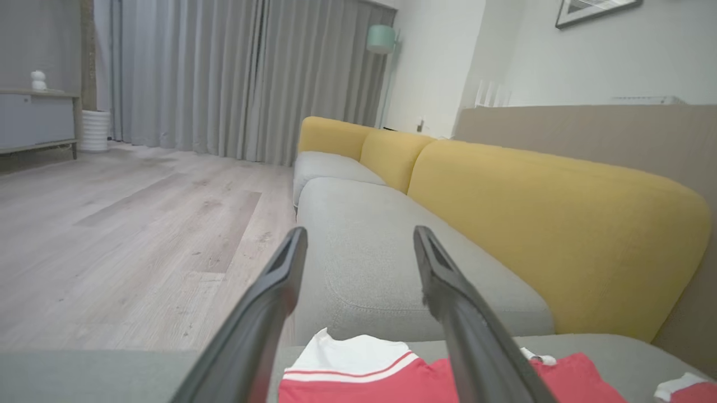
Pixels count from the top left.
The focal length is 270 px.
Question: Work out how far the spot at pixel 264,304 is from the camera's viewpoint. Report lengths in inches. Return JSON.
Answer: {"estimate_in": 2.8}

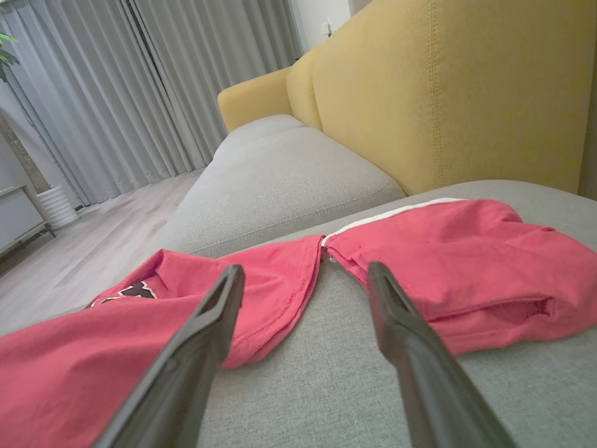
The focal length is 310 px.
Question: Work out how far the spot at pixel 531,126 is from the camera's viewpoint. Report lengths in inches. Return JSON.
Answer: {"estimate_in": 19.9}

